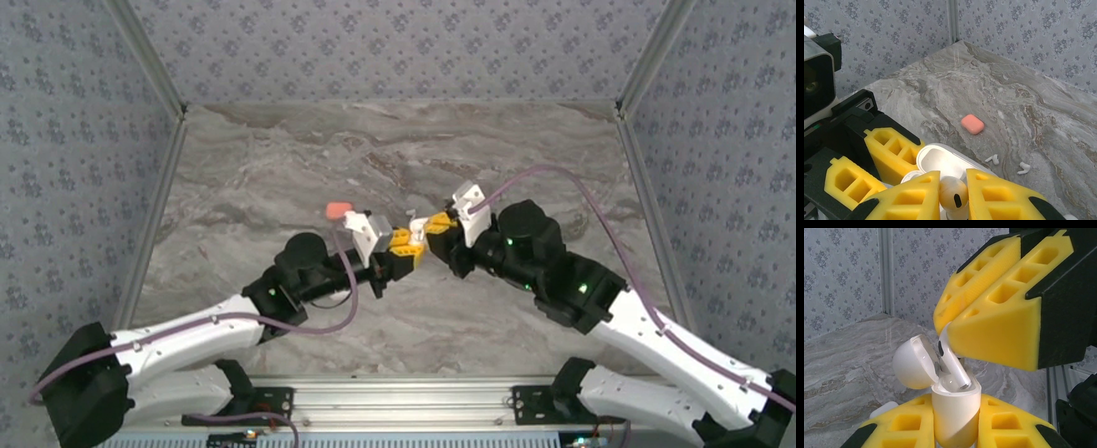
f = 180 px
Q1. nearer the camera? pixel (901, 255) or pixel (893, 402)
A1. Pixel (893, 402)

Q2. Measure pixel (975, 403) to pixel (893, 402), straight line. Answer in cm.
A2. 35.3 centimetres

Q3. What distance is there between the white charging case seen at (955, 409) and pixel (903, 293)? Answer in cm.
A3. 81.0 centimetres

